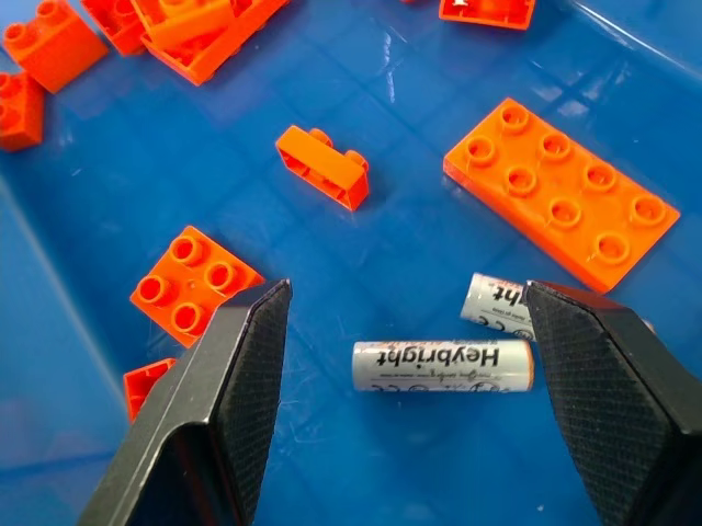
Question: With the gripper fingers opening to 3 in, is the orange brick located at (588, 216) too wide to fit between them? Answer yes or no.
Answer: No.

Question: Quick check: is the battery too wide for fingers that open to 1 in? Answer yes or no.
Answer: No.

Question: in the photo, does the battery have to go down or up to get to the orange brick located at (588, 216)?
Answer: Up.

